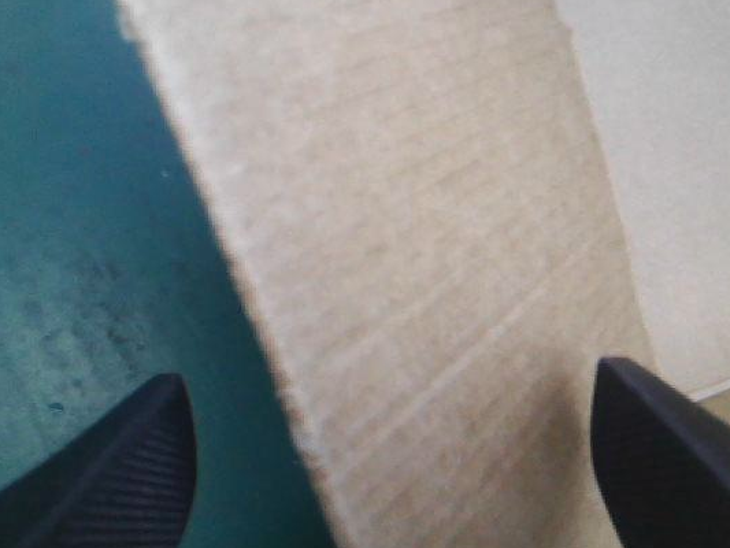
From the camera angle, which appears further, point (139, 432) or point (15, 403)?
point (15, 403)

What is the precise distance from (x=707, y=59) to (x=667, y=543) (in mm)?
146

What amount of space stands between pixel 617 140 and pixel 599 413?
0.336 feet

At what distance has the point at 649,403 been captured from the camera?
98mm

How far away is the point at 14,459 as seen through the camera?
0.202 metres

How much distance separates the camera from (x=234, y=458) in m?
0.206

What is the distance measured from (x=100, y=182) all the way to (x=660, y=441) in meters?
0.154

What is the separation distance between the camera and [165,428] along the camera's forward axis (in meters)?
0.106

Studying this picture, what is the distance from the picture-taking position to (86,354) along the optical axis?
0.645 ft

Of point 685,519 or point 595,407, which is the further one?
point 595,407

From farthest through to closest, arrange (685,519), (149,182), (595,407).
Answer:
1. (149,182)
2. (595,407)
3. (685,519)

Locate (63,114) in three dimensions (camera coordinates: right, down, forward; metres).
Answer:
(-0.080, -0.043, 0.182)

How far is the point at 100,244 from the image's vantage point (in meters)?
0.190

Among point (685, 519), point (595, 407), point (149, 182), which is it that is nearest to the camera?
point (685, 519)

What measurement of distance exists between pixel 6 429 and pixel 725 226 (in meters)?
0.216

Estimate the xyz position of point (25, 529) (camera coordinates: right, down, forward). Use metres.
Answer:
(-0.036, 0.027, 0.075)

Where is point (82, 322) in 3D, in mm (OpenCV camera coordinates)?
(-79, 13, 195)

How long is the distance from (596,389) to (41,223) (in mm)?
150

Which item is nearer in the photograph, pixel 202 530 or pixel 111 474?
pixel 111 474

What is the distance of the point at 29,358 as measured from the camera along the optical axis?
0.644 feet

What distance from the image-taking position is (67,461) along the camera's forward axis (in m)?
0.090

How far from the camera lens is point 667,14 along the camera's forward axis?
7.25 inches

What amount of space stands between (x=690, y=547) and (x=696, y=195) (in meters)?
0.135
